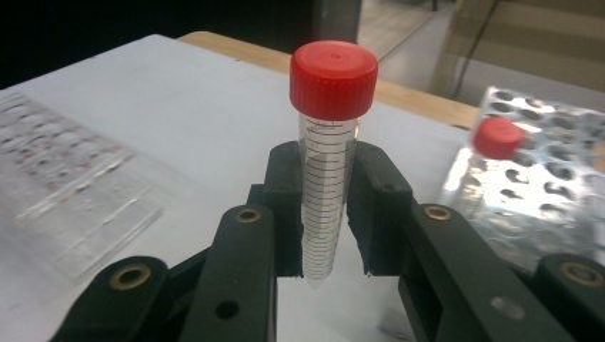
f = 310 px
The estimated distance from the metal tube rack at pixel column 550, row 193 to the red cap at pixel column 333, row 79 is 211 mm.
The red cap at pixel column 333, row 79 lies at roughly 62 mm from the camera.
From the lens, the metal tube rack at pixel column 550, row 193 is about 201 mm away.
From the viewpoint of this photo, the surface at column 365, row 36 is 2430 mm away.
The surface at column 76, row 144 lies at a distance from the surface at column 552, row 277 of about 284 mm.
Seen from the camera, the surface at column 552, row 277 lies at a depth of 59 mm.
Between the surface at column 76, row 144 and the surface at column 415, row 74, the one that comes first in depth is the surface at column 76, row 144.
